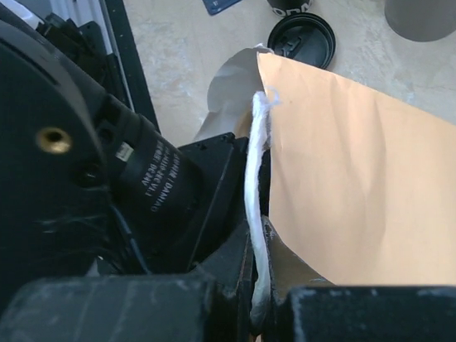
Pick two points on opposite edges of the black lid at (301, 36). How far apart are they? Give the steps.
Physical span ~ 8.8 cm
Endpoints: (274, 28), (335, 46)
Span in pixels = sqrt((335 - 274)**2 + (46 - 28)**2) = 64 px
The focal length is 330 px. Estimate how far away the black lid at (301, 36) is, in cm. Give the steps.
Depth = focal length * physical span / span in pixels = 330 * 8.8 / 64 = 45.4 cm
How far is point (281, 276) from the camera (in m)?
0.079
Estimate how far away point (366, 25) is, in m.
0.450
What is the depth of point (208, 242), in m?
0.142
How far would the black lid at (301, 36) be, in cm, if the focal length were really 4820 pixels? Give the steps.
Depth = focal length * physical span / span in pixels = 4820 * 8.8 / 64 = 662.8 cm
